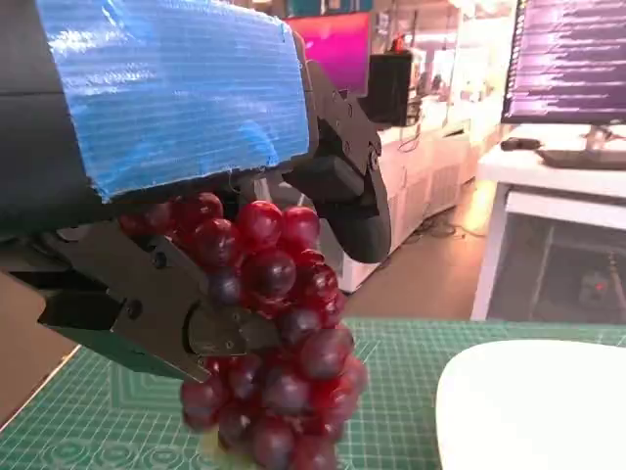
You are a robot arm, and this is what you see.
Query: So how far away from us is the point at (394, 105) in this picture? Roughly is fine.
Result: 2.06 meters
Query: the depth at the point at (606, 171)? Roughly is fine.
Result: 1.02 meters
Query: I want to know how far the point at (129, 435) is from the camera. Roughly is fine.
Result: 0.27 meters
